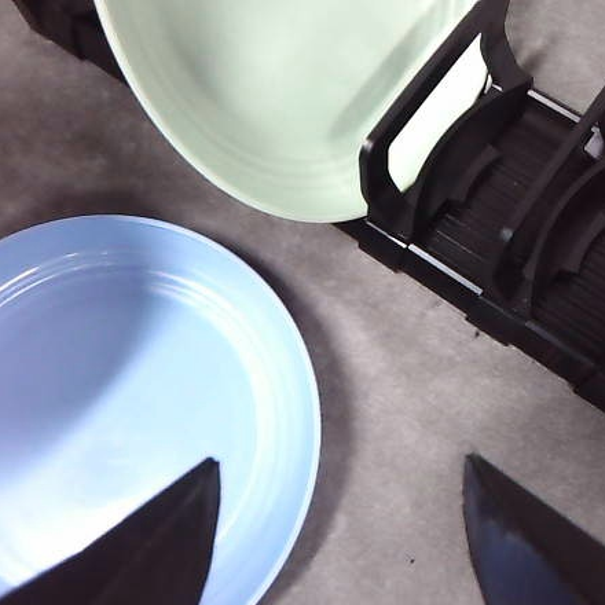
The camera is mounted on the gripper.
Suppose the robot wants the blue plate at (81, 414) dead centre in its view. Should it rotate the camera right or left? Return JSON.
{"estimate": "left"}
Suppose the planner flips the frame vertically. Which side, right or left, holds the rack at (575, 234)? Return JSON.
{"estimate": "right"}
